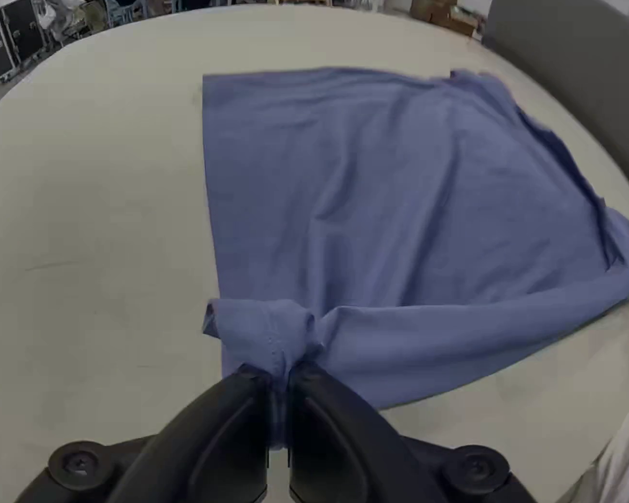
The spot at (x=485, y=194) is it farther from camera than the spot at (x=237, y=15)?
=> No
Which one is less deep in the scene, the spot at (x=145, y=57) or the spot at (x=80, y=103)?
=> spot at (x=80, y=103)
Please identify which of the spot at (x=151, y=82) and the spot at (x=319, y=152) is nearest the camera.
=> spot at (x=319, y=152)
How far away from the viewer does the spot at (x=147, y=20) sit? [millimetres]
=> 712
